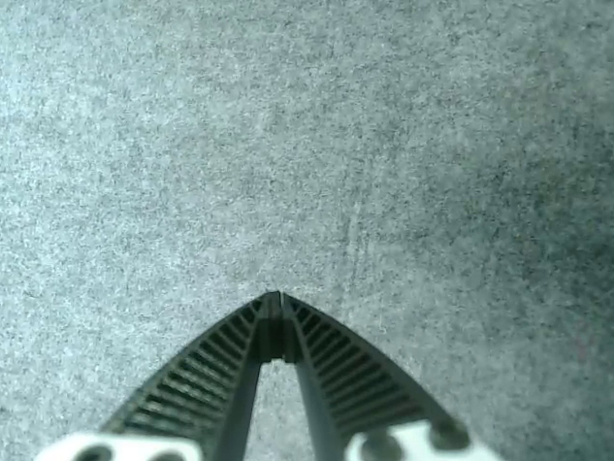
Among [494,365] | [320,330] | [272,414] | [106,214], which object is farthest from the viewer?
[106,214]

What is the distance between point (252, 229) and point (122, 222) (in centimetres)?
9.2

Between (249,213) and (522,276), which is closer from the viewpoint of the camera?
(522,276)

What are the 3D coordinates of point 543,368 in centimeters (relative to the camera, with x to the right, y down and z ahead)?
(12.5, 7.3, 23.2)

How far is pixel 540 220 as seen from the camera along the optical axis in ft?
0.78

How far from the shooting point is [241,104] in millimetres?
283

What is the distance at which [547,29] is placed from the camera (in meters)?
0.25

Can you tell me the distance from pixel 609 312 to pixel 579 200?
6.0 cm

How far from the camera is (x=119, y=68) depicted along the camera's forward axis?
0.31 meters

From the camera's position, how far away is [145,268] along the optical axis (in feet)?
0.94

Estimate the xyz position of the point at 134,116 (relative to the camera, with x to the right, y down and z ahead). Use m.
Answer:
(-0.117, -0.077, 0.299)

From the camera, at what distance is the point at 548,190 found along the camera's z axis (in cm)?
23.9

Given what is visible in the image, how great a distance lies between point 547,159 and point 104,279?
0.28 m

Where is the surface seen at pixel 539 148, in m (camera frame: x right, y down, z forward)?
(0.128, -0.045, 0.241)

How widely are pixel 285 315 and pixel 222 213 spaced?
16.9 cm

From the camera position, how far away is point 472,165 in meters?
0.25

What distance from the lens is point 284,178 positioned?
0.27m

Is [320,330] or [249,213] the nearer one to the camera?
[320,330]

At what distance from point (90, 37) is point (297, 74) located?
0.16 metres

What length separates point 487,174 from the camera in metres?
0.25

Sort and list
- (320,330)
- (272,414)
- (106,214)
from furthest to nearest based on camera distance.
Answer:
(106,214)
(272,414)
(320,330)

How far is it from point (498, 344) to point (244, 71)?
8.79 inches

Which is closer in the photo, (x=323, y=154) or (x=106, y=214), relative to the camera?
(x=323, y=154)
